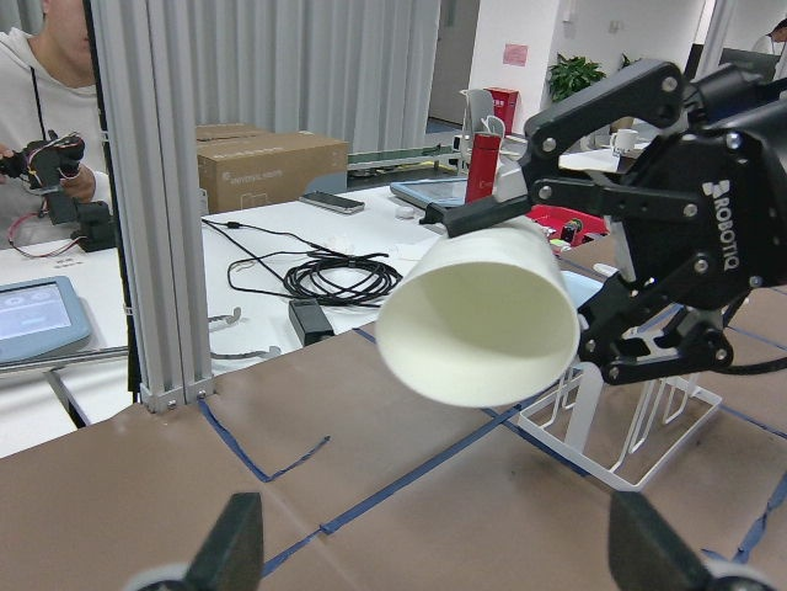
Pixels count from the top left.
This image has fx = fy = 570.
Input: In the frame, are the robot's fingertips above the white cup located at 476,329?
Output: No.
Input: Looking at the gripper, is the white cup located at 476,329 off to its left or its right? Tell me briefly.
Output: Right, as far as I can tell.
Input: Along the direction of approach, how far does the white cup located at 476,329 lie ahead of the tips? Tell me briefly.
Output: Approx. 14 centimetres.
